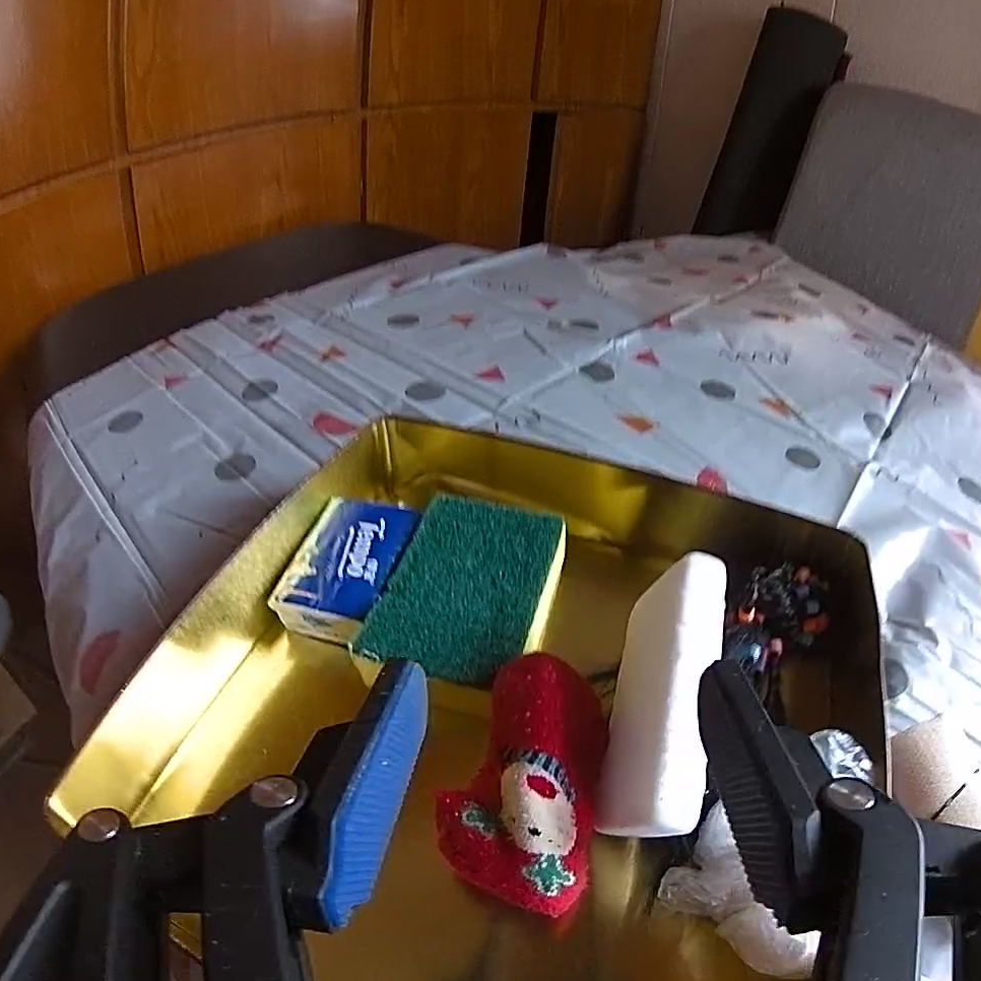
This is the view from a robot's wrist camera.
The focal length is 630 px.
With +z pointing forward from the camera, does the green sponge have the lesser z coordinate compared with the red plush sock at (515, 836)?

No

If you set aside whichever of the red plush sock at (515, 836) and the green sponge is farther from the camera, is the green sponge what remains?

No

